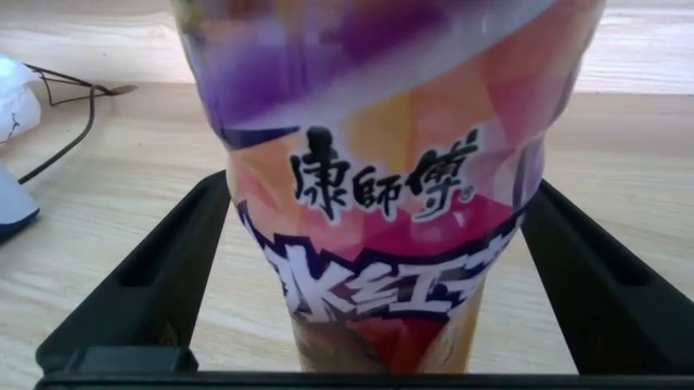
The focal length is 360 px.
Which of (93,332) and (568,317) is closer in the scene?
(93,332)

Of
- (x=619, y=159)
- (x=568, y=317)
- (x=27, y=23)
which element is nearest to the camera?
(x=568, y=317)

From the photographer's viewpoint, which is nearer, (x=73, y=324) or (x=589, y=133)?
(x=73, y=324)

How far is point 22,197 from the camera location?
0.900 feet

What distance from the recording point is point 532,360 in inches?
6.46

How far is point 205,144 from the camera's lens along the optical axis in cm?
37.0

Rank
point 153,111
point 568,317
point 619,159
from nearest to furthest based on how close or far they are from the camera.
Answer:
point 568,317 < point 619,159 < point 153,111

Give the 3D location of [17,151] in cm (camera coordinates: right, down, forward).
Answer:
(-36.8, -4.8, 39.3)

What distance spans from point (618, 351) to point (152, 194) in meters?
0.322

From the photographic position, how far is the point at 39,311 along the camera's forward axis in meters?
0.213

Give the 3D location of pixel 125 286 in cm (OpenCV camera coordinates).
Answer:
(-4.7, 1.9, 7.4)

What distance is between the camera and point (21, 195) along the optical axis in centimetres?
27.3

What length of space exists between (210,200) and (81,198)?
282mm

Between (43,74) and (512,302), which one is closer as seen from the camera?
(512,302)

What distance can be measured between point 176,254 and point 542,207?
9.7cm

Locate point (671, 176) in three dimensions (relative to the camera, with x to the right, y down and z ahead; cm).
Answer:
(23.9, -1.3, 26.2)

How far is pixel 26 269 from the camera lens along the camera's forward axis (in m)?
0.243

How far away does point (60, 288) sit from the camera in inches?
8.88

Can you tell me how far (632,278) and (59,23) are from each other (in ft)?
2.541

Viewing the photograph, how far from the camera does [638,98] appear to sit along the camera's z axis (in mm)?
369

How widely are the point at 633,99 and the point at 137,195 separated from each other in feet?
1.616

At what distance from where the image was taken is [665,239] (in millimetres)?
215

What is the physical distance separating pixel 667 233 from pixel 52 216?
44.8 centimetres
